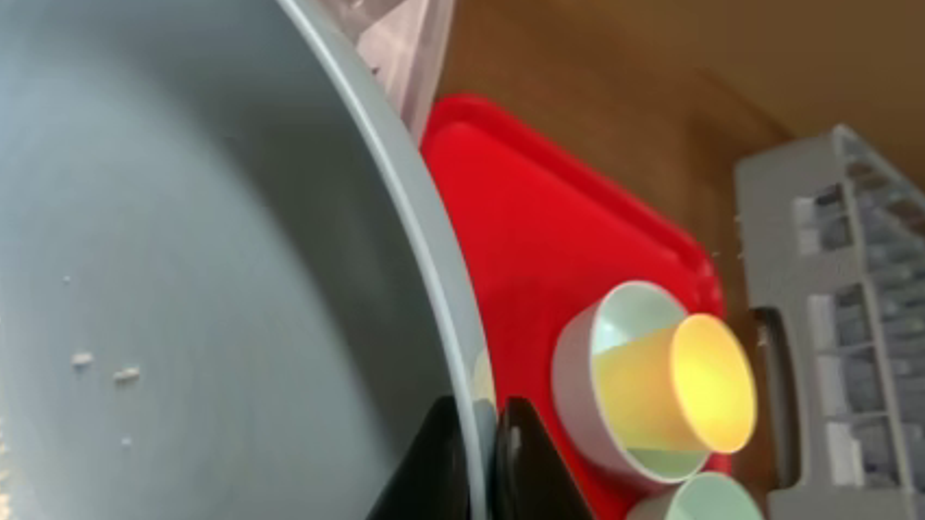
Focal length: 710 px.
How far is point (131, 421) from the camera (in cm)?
14.9
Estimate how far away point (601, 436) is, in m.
0.405
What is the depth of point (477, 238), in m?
0.438
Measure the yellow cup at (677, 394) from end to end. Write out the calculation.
Actual span ≈ 9.4 cm
Edge pixels: (606, 418), (750, 370)
Span in the image = √((750 - 606)² + (418 - 370)²) = 152 px
